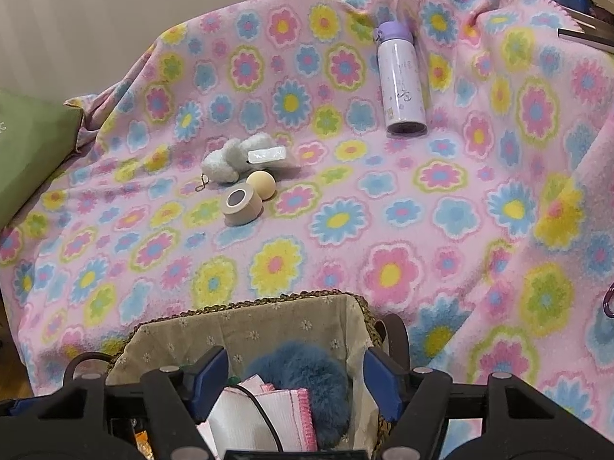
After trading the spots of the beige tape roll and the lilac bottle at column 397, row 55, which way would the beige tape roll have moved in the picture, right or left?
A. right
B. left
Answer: A
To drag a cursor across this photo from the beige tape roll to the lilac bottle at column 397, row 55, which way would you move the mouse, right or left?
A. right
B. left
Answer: A
